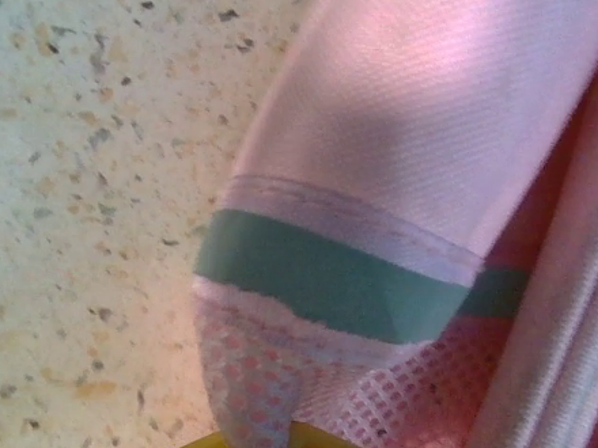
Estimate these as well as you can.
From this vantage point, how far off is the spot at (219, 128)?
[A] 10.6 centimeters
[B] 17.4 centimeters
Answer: [A] 10.6 centimeters
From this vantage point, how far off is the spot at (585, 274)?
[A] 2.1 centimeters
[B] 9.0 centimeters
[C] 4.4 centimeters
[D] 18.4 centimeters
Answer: [B] 9.0 centimeters
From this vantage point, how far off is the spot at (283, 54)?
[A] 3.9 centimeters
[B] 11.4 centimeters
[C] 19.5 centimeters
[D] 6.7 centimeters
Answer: [B] 11.4 centimeters
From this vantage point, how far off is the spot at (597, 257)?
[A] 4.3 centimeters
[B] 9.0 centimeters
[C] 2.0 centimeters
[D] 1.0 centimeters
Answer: [B] 9.0 centimeters
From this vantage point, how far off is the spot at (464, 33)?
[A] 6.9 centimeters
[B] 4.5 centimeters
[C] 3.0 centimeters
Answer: [A] 6.9 centimeters
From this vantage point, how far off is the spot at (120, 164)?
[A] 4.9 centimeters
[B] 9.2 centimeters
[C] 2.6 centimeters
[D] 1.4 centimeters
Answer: [B] 9.2 centimeters
